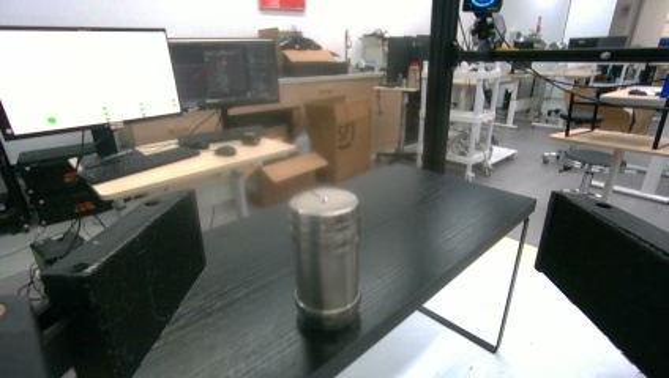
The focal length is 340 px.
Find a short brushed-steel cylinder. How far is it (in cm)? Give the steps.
Position in the image: (325, 255)
Endpoints: (322, 188), (329, 331)
Apparent size = √((329 - 322)² + (331 - 188)²) = 143 px
Physical size ≈ 8.7 cm
Depth = focal length × physical size / apparent size = 340 × 8.7 / 143 = 20.7 cm
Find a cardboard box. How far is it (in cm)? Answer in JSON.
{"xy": [344, 134], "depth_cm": 275.7}
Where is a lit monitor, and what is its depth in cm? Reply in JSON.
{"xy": [84, 71], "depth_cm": 125.1}
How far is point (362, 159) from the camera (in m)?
3.071
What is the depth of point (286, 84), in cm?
270.7
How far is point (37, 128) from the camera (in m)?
1.215
